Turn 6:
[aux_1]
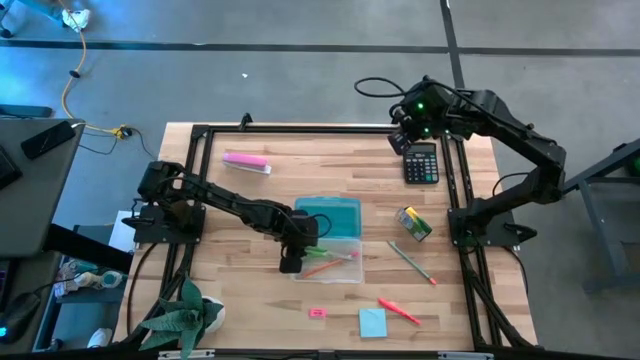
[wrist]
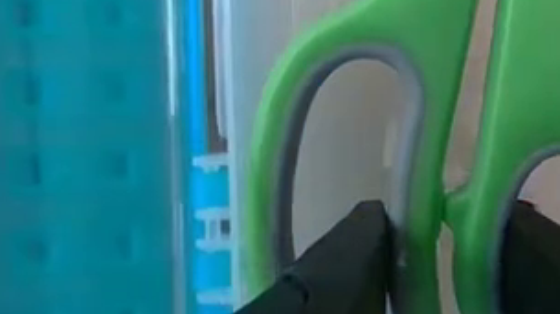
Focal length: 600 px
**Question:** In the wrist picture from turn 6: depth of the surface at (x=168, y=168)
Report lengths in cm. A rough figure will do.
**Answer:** ~14 centimeters

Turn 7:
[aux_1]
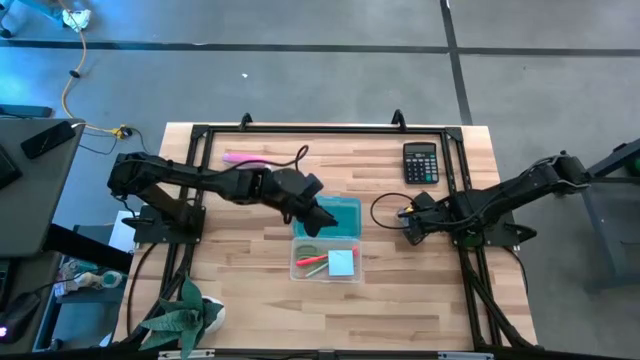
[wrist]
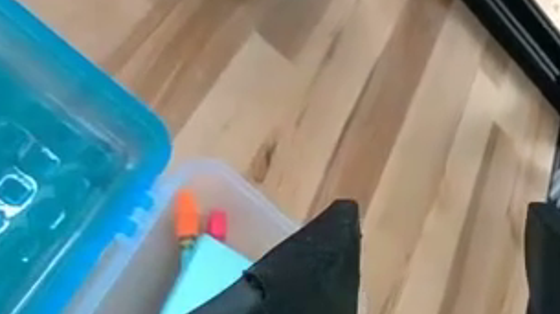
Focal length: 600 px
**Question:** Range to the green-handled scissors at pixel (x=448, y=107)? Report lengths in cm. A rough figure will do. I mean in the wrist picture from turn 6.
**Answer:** ~9 centimeters

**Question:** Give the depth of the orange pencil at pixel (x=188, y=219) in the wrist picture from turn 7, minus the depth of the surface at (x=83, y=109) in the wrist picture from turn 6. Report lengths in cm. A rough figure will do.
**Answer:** 18 centimeters

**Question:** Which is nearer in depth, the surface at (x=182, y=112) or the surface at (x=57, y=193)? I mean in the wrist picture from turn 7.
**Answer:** The surface at (x=57, y=193)

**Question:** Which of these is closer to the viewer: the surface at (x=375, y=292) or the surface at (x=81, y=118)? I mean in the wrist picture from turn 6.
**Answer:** The surface at (x=375, y=292)

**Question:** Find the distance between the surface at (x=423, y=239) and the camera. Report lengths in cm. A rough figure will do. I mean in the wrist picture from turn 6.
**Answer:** ~9 centimeters

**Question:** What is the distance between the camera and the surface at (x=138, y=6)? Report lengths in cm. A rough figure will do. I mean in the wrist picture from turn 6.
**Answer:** ~14 centimeters

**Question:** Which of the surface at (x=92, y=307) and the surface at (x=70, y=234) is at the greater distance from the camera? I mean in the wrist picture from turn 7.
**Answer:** The surface at (x=70, y=234)

